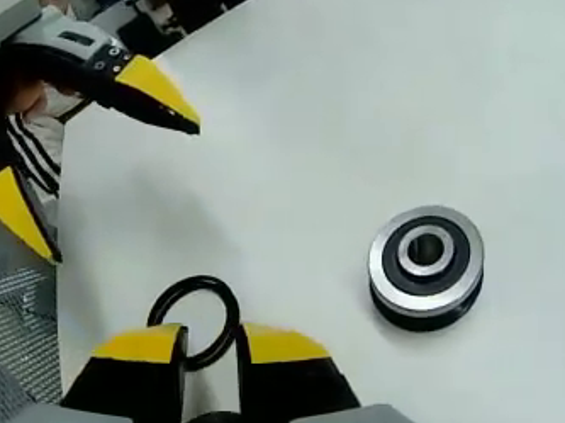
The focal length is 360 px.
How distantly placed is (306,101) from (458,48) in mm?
120

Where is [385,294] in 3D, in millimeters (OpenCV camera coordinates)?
(35, 28, 114)

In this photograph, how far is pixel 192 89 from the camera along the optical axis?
33.6 cm

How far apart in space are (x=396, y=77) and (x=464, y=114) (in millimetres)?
63

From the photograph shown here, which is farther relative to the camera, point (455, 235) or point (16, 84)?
point (16, 84)

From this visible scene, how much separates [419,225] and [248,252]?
0.269ft

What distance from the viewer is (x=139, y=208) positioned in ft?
0.75

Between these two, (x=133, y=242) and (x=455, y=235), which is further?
(x=133, y=242)

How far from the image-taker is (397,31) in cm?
25.9

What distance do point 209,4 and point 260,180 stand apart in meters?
3.11

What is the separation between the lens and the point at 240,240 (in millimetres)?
178

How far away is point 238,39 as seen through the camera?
39.0 centimetres

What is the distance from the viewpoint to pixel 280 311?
0.14 m

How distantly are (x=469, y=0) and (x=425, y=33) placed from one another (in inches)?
2.92

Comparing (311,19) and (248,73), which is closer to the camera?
(248,73)

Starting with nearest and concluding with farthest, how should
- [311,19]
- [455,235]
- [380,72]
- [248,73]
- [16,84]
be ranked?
[455,235] < [16,84] < [380,72] < [248,73] < [311,19]

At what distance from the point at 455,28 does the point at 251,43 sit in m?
0.22

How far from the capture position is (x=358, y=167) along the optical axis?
180mm

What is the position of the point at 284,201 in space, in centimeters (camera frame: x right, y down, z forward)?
(0.1, -0.5, 18.5)

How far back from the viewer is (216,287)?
160mm

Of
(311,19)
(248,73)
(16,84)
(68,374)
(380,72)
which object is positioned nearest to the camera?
(68,374)

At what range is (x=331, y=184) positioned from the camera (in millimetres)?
181

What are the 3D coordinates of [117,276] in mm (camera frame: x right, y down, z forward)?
(-93, 40, 190)
